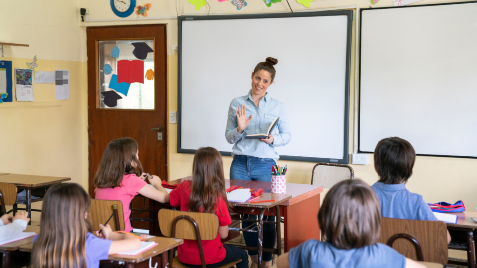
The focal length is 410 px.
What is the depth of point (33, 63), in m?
4.078
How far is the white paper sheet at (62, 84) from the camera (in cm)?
443.4
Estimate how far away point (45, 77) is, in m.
4.203
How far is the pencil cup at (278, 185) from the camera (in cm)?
250.6
